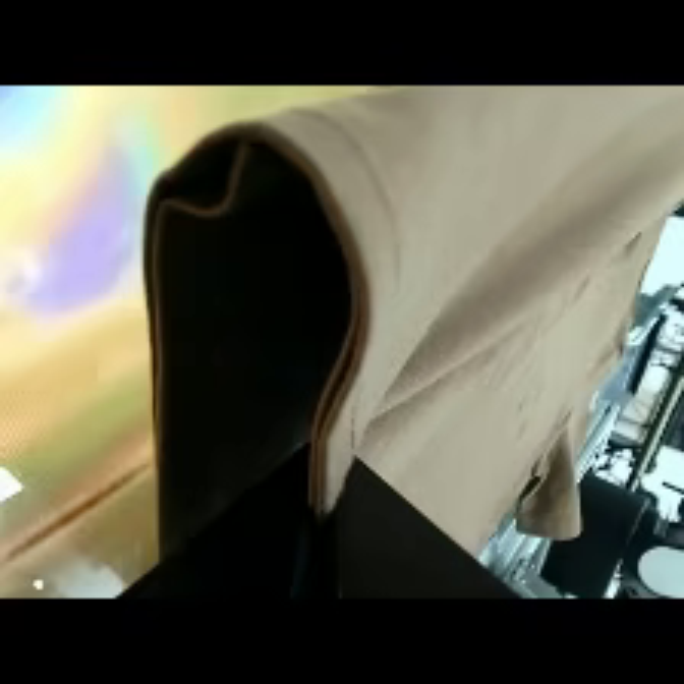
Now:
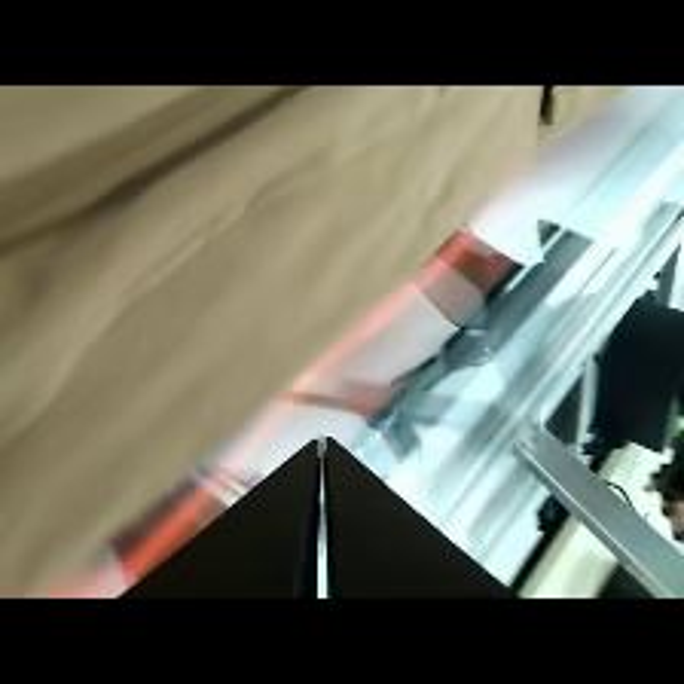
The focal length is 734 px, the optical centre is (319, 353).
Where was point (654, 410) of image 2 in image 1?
[599, 570]
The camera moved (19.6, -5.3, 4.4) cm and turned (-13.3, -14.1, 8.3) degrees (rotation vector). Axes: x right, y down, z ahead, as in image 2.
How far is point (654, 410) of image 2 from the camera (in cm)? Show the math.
In image 1: (599, 570)
Lens distortion: small
With the camera's turn undone = (599, 570) rotated by (13.3, 14.1, -8.3) degrees = (837, 350)
Shift in x = 837 − 654 = 183 px
Pixels from centre = 837 − 319 = 518 px
Depth = (focal length × move right − pixels from centre × move ahead) ÷ shift = (734 × 19.6 − 518 × 4.4) ÷ 183 = (14386.4 − 2279.2) ÷ 183 = 12107.2 ÷ 183 = 66.2 cm
